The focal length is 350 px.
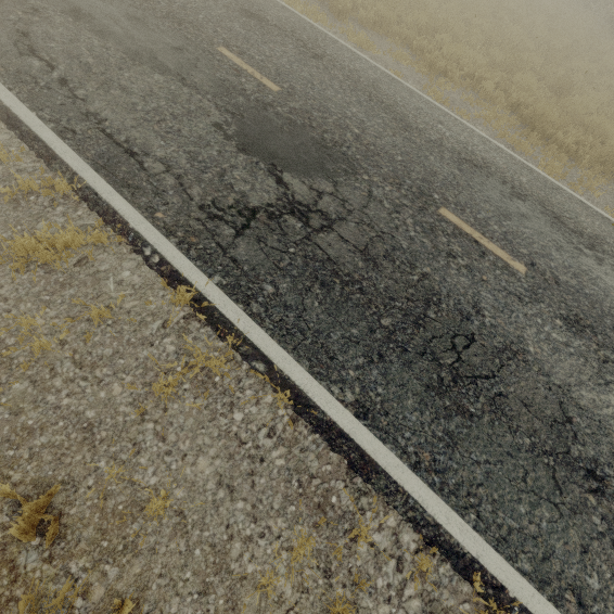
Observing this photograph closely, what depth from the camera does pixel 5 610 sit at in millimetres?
2134

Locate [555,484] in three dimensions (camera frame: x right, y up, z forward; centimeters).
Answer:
(242, -173, 348)

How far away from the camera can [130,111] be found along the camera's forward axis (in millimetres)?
4759

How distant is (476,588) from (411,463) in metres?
1.03

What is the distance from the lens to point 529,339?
441 cm

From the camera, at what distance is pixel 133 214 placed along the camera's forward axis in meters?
3.89

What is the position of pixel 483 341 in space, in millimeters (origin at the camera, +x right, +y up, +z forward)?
(2082, -407, 4195)

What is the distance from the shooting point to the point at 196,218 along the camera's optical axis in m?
4.08

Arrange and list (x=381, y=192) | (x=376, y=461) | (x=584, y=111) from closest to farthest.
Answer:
(x=376, y=461) < (x=381, y=192) < (x=584, y=111)

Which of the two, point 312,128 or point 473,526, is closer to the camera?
point 473,526

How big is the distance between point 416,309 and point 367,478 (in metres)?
1.99

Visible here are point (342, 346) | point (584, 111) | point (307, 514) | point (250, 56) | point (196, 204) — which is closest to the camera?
point (307, 514)

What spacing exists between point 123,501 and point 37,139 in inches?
169

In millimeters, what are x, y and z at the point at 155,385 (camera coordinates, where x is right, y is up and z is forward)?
(-1314, -682, 2958)

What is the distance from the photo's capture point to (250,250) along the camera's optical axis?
4.03 meters

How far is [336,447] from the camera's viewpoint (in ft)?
10.6

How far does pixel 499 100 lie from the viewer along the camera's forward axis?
9.27 metres

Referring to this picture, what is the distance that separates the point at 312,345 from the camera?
3.60 meters

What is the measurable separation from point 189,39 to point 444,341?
266 inches

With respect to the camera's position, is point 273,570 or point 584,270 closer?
point 273,570

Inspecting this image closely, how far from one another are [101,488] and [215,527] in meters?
0.92

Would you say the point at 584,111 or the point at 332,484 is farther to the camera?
the point at 584,111

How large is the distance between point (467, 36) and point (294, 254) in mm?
12058
